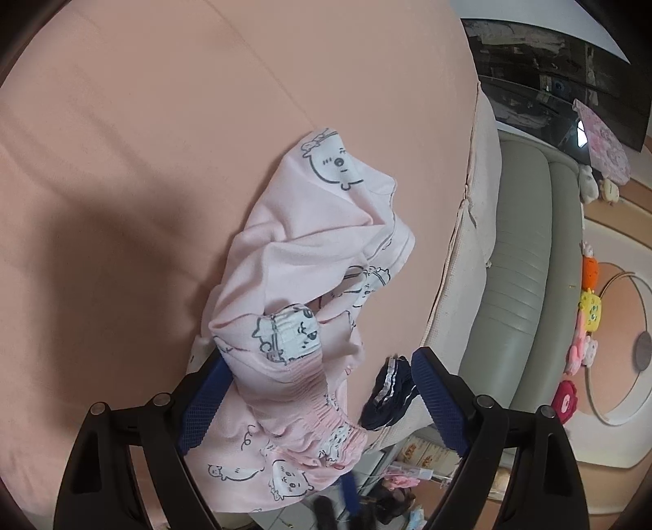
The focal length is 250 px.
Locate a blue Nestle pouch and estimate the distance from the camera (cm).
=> This photo doesn't show any blue Nestle pouch.
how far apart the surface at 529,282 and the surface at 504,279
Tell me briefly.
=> approx 12.0 centimetres
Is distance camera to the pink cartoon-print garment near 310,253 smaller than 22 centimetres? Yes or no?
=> Yes
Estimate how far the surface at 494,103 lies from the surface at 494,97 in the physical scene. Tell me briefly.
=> Roughly 5.0 centimetres.
